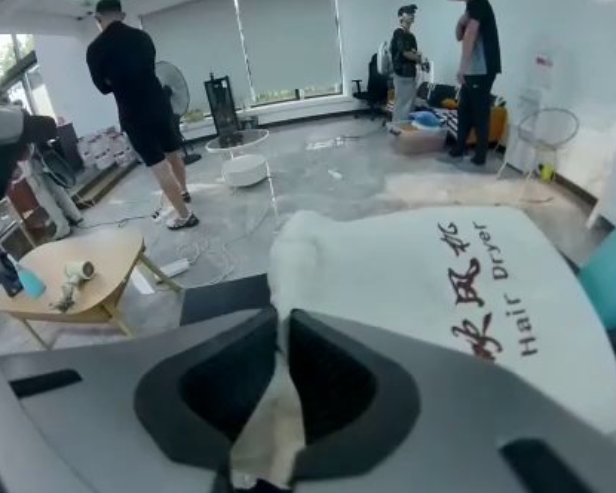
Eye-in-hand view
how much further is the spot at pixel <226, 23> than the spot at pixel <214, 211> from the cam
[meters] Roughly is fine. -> 0.6 m
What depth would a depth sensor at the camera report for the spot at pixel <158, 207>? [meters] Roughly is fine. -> 1.9 m
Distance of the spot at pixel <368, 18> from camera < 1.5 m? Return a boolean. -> False
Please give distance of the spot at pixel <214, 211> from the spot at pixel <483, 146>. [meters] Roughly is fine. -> 2.6 m
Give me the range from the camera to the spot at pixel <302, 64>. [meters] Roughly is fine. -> 3.1 m
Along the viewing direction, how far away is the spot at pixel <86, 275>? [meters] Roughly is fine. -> 0.6 m
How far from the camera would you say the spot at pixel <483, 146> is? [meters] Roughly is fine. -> 1.8 m
